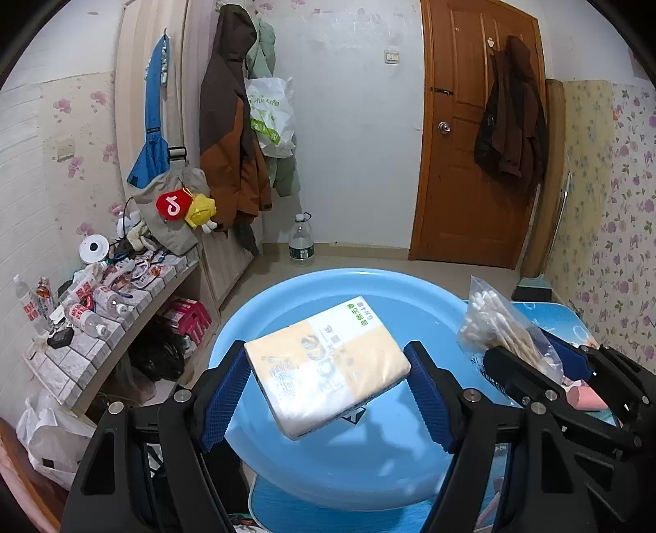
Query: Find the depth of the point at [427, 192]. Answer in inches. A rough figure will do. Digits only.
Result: 53
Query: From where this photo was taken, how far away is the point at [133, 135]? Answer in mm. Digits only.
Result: 644
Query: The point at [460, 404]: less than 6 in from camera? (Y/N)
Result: Y
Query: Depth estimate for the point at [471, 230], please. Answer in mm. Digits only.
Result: 1428
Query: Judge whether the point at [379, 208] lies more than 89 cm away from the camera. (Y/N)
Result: Y
